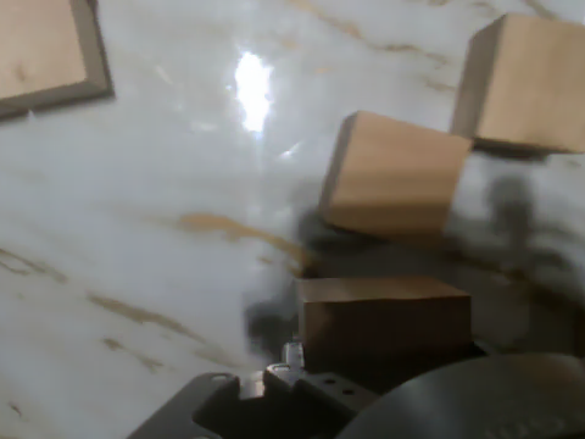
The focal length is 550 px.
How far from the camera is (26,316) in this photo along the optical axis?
343 mm

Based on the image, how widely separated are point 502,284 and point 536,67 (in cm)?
13.9

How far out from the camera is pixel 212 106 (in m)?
0.329

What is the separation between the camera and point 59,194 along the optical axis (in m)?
0.333

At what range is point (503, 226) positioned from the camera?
345 mm

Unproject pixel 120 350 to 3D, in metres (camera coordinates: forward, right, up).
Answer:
(0.348, -0.109, -0.083)

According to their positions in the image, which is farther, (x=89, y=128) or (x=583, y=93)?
(x=89, y=128)

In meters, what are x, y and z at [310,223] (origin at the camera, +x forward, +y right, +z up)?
(0.341, 0.011, -0.003)

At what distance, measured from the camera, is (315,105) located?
330mm

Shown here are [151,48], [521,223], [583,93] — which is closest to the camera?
[583,93]

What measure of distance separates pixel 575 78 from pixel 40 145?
0.971 feet

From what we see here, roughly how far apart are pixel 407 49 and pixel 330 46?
0.045m

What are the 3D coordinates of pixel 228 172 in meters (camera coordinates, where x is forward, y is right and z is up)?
(0.335, -0.039, 0.029)

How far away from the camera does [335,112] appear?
0.332 meters

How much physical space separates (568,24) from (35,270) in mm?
325

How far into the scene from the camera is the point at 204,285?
0.344m

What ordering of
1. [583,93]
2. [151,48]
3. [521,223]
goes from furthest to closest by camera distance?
[521,223]
[151,48]
[583,93]

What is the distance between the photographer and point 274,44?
1.066ft

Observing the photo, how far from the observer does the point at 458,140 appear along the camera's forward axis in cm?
27.8

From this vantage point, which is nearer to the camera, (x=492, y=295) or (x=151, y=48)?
(x=151, y=48)

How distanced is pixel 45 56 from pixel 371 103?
17.9cm
